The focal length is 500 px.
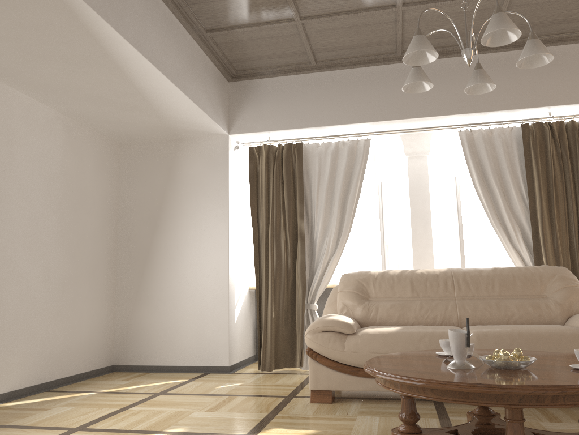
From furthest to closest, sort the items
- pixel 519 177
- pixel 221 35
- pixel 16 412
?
pixel 519 177
pixel 221 35
pixel 16 412

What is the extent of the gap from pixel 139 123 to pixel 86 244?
122 centimetres

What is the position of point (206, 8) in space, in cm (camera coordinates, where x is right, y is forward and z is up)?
(-64, 386, 161)

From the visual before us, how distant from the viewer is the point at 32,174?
13.0 feet

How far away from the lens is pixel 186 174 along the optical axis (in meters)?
5.06

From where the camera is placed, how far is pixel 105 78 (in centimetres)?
367

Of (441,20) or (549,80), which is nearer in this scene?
(441,20)

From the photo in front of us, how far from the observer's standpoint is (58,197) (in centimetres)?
426

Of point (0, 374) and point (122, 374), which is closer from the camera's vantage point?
point (0, 374)

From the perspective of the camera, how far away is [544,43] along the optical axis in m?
4.44

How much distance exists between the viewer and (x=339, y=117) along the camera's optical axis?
4800 mm

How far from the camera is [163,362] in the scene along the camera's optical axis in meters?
4.82

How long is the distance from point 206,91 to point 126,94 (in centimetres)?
76

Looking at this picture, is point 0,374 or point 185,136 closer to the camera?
point 0,374

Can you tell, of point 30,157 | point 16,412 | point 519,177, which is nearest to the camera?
point 16,412

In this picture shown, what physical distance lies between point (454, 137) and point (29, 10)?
4033 mm

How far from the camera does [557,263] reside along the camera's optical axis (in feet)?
14.0

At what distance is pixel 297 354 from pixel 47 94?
3121 mm

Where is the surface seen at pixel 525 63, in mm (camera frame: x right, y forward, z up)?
(1178, 2503, 769)

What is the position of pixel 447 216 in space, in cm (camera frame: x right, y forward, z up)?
(171, 544, 1)

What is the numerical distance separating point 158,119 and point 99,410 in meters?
2.50

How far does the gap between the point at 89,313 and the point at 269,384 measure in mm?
1822

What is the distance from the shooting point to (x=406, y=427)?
7.49ft
